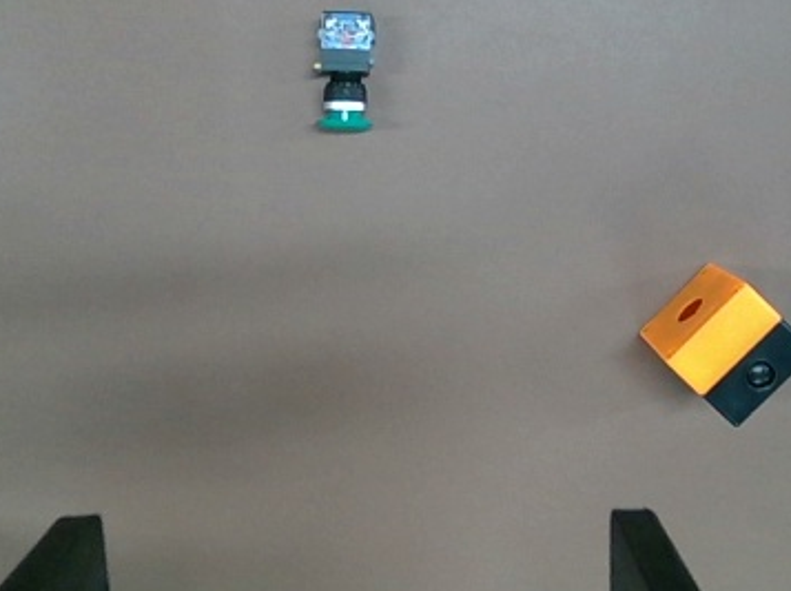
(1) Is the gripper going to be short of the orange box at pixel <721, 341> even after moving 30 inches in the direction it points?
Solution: nope
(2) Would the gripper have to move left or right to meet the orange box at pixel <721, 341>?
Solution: right
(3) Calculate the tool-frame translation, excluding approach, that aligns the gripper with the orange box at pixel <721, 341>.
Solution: right by 8.1 inches; down by 2.6 inches
